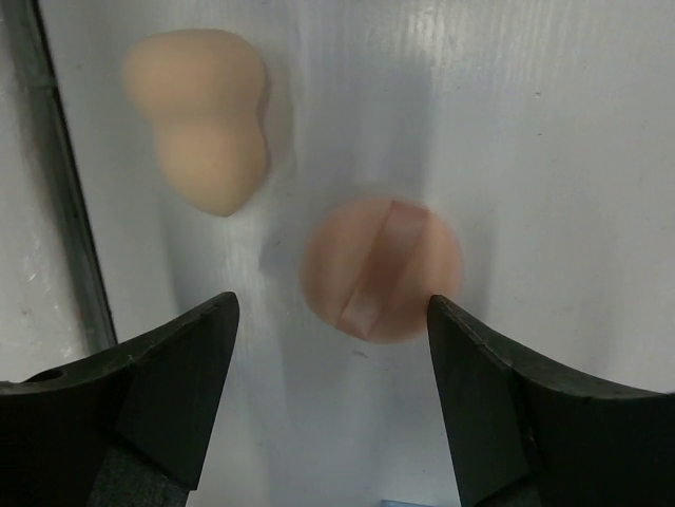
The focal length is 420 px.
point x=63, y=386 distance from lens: 6.5 centimetres.
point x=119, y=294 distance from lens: 17.4 centimetres.
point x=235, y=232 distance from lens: 15.9 centimetres.
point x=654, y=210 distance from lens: 14.3 centimetres.
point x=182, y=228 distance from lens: 16.1 centimetres.
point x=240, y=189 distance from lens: 13.1 centimetres.
